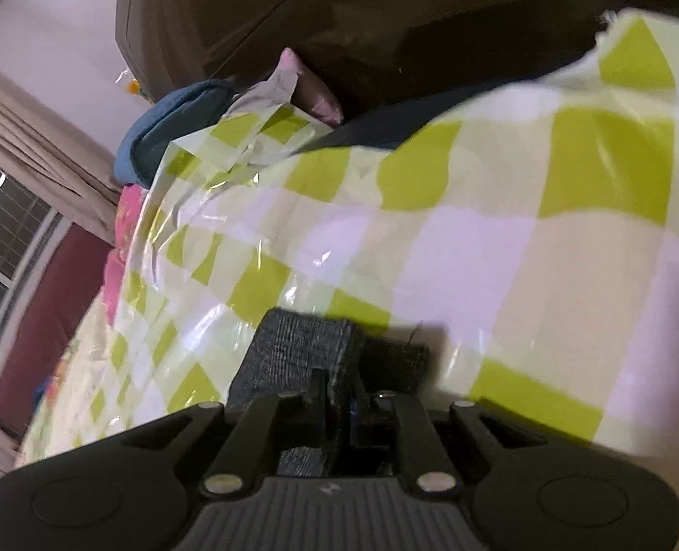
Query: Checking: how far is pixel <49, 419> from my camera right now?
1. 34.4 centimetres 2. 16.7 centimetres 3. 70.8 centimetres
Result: 3. 70.8 centimetres
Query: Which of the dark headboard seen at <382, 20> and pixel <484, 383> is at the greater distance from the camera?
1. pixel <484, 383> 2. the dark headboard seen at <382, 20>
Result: 2. the dark headboard seen at <382, 20>
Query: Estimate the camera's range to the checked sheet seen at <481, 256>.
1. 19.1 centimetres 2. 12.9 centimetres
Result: 2. 12.9 centimetres
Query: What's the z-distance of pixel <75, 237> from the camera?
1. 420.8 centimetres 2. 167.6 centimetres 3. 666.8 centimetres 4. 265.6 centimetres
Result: 2. 167.6 centimetres
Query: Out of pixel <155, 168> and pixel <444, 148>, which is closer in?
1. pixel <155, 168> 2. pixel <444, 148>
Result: 2. pixel <444, 148>
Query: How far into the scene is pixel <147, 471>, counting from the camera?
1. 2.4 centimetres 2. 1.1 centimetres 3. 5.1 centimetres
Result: 3. 5.1 centimetres
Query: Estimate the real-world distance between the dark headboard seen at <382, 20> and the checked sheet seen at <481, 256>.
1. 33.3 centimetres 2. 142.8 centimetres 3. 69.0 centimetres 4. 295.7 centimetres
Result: 1. 33.3 centimetres
